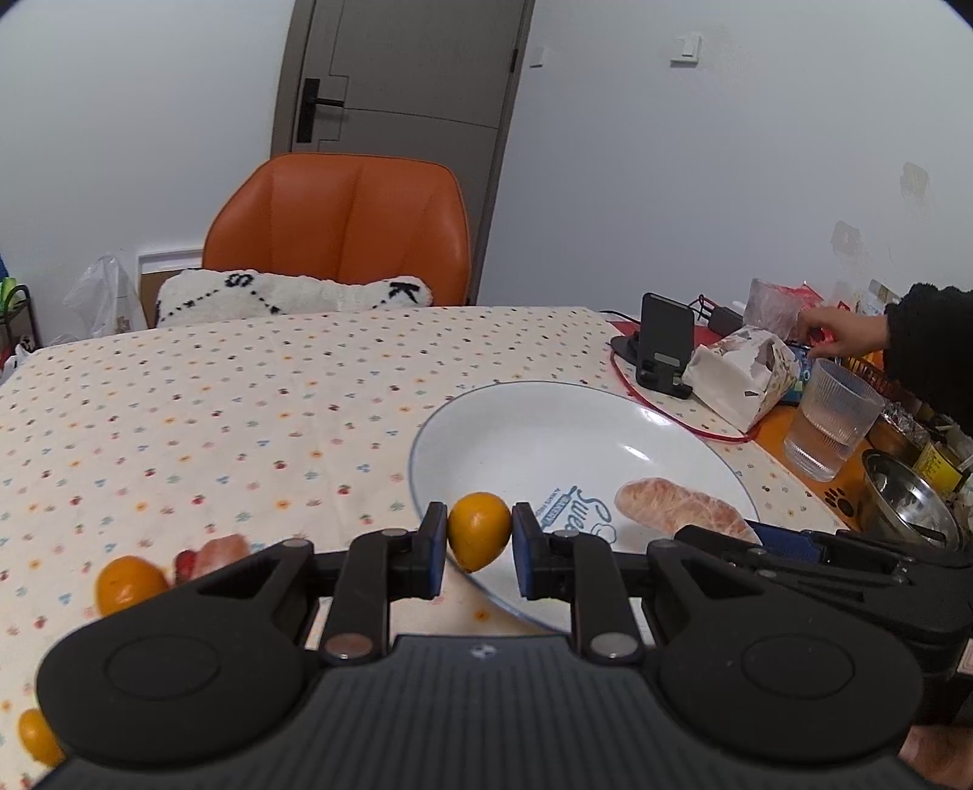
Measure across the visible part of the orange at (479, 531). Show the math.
Real span ≈ 2.6 cm
Edges: (479, 492), (479, 569)
Apparent span = 569 - 492 = 77 px
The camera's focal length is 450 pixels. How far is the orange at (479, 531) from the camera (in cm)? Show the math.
Distance = focal length · real span / apparent span = 450 · 2.6 / 77 = 15.2 cm
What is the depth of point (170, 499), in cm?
21.5
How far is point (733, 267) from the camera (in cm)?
87.3
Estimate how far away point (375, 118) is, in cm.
135.2
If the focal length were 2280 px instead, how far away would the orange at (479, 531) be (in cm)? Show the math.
Distance = focal length · real span / apparent span = 2280 · 2.6 / 77 = 77.0 cm
